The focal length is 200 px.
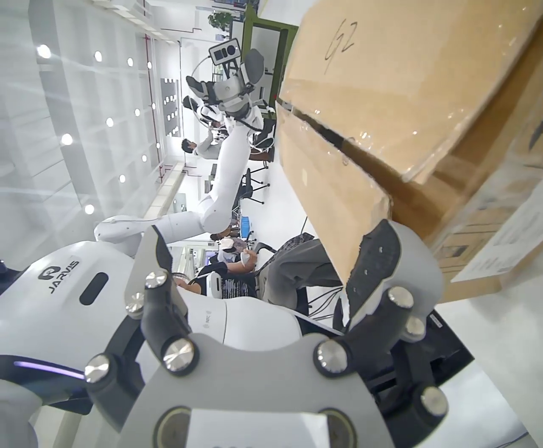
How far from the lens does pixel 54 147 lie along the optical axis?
3.81 metres

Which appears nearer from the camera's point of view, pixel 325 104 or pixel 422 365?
pixel 422 365

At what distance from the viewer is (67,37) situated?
3.54 m

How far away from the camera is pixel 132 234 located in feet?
1.91

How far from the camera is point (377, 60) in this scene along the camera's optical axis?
0.12 meters

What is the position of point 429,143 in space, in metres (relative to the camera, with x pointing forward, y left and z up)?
(0.083, -0.074, 0.034)

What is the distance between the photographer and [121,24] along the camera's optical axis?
4614 mm

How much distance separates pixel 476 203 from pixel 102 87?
6625mm

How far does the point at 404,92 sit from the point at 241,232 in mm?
4555

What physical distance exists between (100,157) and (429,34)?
620.4cm

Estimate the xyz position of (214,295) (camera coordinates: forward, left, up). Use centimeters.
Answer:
(109.6, 25.4, -40.2)

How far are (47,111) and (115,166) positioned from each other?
5.669 ft

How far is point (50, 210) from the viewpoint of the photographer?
12.691 feet

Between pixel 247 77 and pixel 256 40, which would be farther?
pixel 256 40

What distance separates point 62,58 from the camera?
356.0 centimetres

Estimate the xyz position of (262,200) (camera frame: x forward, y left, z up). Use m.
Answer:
(4.039, -0.012, 0.383)

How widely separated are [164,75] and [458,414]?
315.37 inches

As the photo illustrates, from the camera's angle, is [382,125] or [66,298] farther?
[66,298]

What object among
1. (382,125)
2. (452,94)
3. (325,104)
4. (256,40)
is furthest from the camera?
(256,40)

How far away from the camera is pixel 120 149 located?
17.173ft

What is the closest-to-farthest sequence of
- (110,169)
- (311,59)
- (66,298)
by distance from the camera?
(311,59) → (66,298) → (110,169)

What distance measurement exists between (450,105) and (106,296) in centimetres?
50.1

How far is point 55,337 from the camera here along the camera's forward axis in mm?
292
